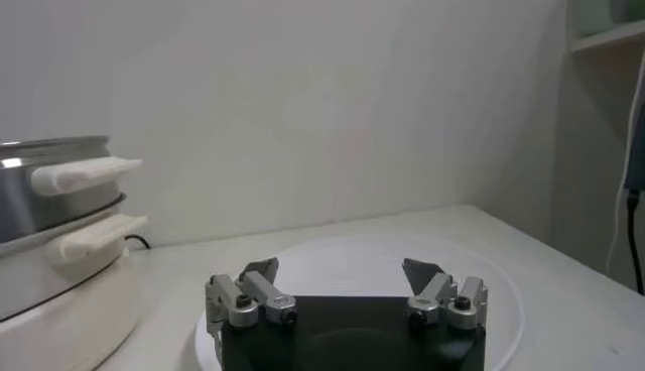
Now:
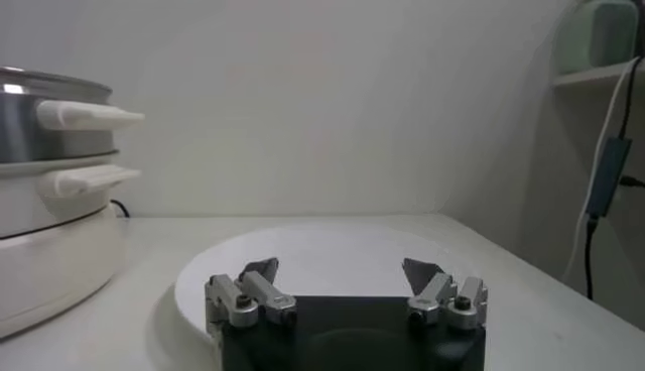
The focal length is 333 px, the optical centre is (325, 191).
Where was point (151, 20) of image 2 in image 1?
[143, 50]
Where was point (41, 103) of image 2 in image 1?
[34, 173]
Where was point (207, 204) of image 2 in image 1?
[224, 225]
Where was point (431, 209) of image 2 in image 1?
[454, 201]
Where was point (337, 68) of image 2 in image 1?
[336, 69]
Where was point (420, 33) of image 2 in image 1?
[420, 19]
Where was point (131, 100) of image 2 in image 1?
[135, 133]
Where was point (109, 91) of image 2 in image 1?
[105, 139]
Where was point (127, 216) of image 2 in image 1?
[148, 247]
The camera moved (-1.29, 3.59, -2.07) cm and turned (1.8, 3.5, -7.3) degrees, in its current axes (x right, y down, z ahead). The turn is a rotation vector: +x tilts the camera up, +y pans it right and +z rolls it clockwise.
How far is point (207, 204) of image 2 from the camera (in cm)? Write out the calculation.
In image 1: (224, 225)
Lens distortion: small
With the camera's turn undone = (224, 225) rotated by (-1.8, -3.5, 7.3) degrees = (197, 222)
Shift in y = 222 - 204 = 18 px
Pixels from centre = 222 - 191 = 31 px
Depth = (focal length · move down - pixels from centre · move ahead) / shift = (333 · 3.59 - 31 · (-2.07)) / 18 = (1195.47 - (-64.17)) / 18 = 1259.64 / 18 = 70.0 cm
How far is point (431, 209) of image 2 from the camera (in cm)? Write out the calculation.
In image 1: (454, 201)
Lens distortion: small
With the camera's turn undone = (454, 201) rotated by (-1.8, -3.5, 7.3) degrees = (429, 226)
Shift in y = 226 - 209 = 17 px
Pixels from centre = 226 - 191 = 35 px
Depth = (focal length · move down - pixels from centre · move ahead) / shift = (333 · 3.59 - 35 · (-2.07)) / 17 = (1195.47 - (-72.45)) / 17 = 1267.92 / 17 = 74.6 cm
